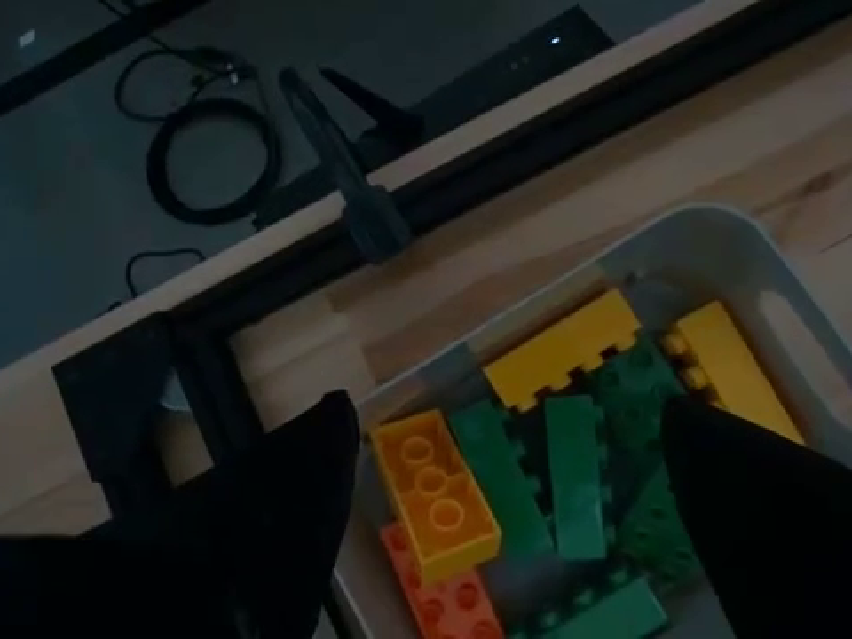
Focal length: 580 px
Question: Would the grey bin at [702, 258] get closer to the centre if the camera's view shifted right?
A: yes B: no
Answer: A: yes

Question: To tow the yellow brick at [599, 327] over to the orange-yellow brick at [441, 506], which way should the robot drag it, left or right?
A: right B: left
Answer: B: left

Question: Which direction, left or right, in the image should the yellow brick at [599, 327] be carried to place it onto the orange-yellow brick at [441, 506]?
A: right B: left
Answer: B: left

